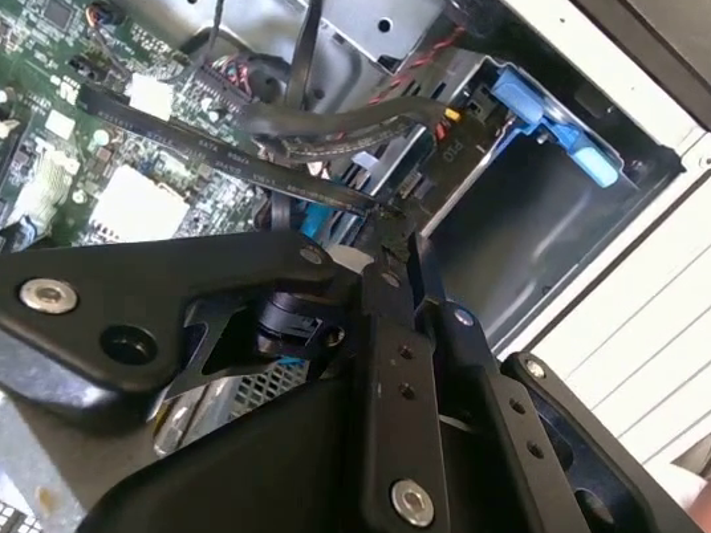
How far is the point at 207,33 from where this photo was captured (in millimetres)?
288

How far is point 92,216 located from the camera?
31.5cm

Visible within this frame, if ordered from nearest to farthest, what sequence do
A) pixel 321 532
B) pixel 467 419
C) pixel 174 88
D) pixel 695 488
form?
pixel 321 532 → pixel 467 419 → pixel 174 88 → pixel 695 488

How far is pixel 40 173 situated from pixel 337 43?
188 millimetres

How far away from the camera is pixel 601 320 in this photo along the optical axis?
1.198 feet

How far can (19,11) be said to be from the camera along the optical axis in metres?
0.277

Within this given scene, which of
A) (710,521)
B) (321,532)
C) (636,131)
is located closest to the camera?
(321,532)

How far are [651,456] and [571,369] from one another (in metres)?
0.121

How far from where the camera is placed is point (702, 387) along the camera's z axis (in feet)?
1.270

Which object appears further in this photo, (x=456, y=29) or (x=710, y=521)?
(x=710, y=521)

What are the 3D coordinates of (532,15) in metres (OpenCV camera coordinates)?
(0.046, -0.066, 0.135)

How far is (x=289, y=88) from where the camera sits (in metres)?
0.208

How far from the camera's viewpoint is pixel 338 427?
8.0 centimetres

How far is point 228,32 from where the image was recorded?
28.8 centimetres

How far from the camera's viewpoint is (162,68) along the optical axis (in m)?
0.285

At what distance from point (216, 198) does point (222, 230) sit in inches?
0.80

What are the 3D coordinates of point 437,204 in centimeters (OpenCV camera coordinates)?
(2.8, -2.1, 17.7)

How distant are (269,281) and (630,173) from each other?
13.1 cm

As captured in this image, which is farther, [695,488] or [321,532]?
[695,488]

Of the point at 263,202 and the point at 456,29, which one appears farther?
the point at 263,202

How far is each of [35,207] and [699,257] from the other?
0.425 meters

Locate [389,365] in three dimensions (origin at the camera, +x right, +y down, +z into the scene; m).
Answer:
(0.006, 0.016, 0.086)

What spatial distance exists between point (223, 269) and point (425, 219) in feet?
0.325
